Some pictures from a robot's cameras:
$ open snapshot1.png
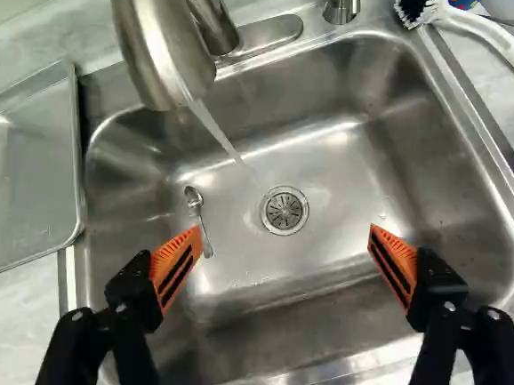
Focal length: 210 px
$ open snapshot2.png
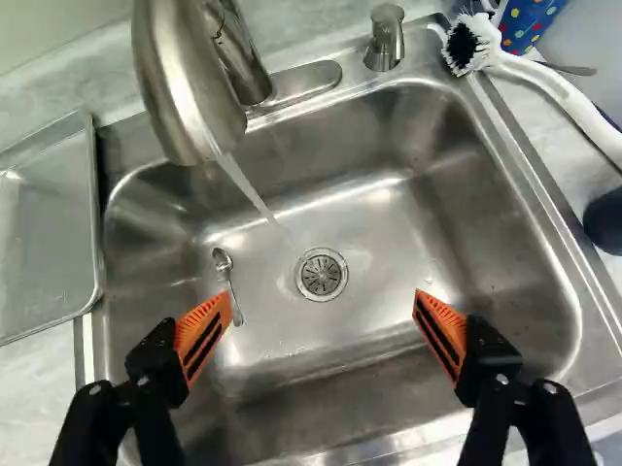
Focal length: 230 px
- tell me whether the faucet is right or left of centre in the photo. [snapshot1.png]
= left
